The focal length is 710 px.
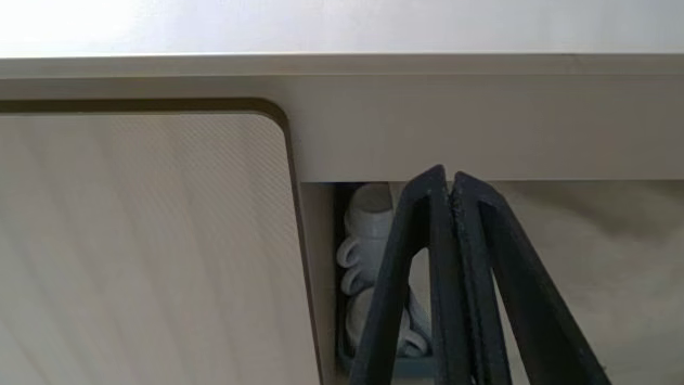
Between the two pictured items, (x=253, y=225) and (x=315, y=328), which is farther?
(x=315, y=328)

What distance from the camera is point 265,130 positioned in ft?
1.432

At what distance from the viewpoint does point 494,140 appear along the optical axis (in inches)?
17.59

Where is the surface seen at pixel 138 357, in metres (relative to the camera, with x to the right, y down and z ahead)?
(-0.175, 0.142, 0.615)

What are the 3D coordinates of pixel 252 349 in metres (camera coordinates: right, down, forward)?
(-0.075, 0.134, 0.601)

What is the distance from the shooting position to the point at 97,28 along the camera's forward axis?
43.8cm

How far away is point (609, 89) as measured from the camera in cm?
41.5

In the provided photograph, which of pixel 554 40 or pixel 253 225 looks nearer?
pixel 554 40

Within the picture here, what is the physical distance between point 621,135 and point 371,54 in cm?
17.0

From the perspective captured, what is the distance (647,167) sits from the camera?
1.508ft

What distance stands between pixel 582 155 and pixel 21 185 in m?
0.369

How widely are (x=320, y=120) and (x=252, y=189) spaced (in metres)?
0.068

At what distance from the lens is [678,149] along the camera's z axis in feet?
1.462

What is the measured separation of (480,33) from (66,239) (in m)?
0.319

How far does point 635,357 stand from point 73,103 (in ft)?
1.999

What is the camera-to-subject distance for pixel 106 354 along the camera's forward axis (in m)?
0.611

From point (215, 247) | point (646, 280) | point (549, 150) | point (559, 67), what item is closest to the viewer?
point (559, 67)

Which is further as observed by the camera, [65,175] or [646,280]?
[646,280]

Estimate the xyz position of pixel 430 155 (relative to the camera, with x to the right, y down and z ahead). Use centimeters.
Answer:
(5.9, -2.4, 45.9)

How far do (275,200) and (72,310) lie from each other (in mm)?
214

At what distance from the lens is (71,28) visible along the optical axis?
17.30 inches

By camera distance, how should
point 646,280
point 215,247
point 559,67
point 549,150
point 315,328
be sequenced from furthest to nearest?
point 646,280, point 315,328, point 215,247, point 549,150, point 559,67

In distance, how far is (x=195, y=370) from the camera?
2.054 feet
